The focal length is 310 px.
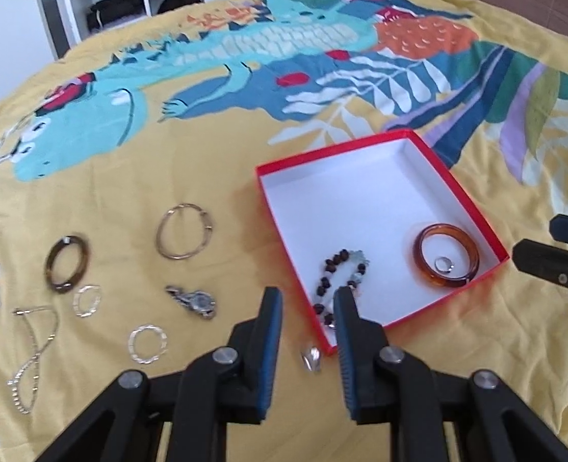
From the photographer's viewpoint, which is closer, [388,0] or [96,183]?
[96,183]

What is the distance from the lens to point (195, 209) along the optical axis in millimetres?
359

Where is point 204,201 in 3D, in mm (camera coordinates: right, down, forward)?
(-95, -34, 364)

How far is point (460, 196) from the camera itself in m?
0.306

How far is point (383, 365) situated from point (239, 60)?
64.9 cm

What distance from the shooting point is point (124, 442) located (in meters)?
0.050

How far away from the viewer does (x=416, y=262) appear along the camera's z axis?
0.292 m

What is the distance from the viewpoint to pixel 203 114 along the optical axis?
467 mm

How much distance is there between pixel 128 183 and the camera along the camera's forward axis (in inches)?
15.32

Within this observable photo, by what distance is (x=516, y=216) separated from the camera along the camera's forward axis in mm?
308

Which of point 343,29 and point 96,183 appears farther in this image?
point 343,29

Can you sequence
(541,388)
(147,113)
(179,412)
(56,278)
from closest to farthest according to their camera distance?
1. (179,412)
2. (541,388)
3. (56,278)
4. (147,113)

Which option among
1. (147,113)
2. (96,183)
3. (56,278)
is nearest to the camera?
(56,278)

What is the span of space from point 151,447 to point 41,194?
50.3 cm

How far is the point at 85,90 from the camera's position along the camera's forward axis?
1.928 ft

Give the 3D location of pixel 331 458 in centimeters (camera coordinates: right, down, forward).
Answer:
(3.3, 18.0, 19.7)

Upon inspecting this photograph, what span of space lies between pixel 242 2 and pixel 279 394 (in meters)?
1.159

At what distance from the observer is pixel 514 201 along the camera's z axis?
0.319 m

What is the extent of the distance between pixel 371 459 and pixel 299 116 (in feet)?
1.415

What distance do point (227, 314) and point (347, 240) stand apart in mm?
141

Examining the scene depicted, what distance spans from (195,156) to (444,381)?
1.317 ft

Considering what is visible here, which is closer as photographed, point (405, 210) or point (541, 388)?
point (541, 388)

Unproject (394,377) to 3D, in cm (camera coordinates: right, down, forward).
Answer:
(2.8, 3.8, 7.1)
